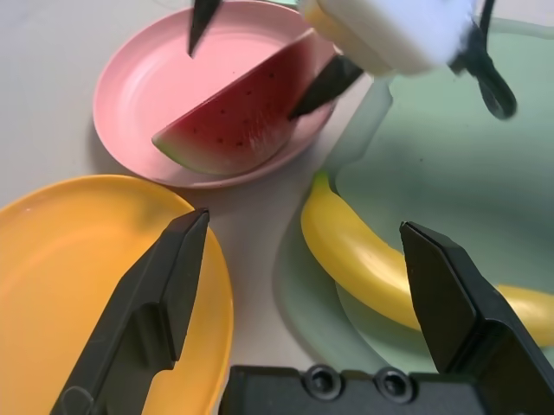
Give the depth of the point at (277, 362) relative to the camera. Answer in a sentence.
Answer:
The camera is 7.4 inches from the point at (277, 362).
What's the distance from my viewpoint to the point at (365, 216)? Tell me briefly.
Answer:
8.4 inches from the camera.
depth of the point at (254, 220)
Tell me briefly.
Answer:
Estimated at 9.0 inches.
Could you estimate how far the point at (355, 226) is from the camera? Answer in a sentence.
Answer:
The point at (355, 226) sits about 7.3 inches away.
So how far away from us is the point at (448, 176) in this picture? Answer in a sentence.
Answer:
I'd estimate 8.8 inches.
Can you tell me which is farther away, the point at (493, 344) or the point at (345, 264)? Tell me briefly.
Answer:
The point at (345, 264), by depth.
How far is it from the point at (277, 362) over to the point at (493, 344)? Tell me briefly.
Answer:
Roughly 5.2 inches.
